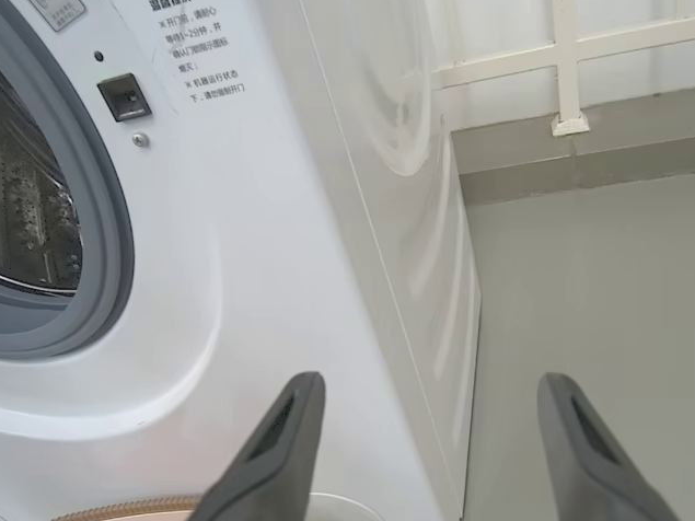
- Which is the more distant of the spot at pixel [402, 187] and the white washing machine at [284, 270]?
- the spot at pixel [402, 187]
- Which is the more distant of the spot at pixel [46, 461] and the spot at pixel [141, 418]?
- the spot at pixel [46, 461]
- Which is the more distant of the spot at pixel [154, 153] and the spot at pixel [589, 249]?
- the spot at pixel [589, 249]
- Find the depth of the spot at pixel [348, 147]. Spell it out.
- thirty-two centimetres
- What is the direct line distance between the white washing machine at [284, 270] and the spot at pixel [213, 158]? Spell it out.
- seven centimetres
- Could you estimate how far the spot at pixel [213, 158] is from the camera? Spell it out.
- twenty-nine centimetres
- I'd like to know the distance between the spot at pixel [348, 147] and the spot at pixel [46, 461]. Spell it out.
- forty-one centimetres
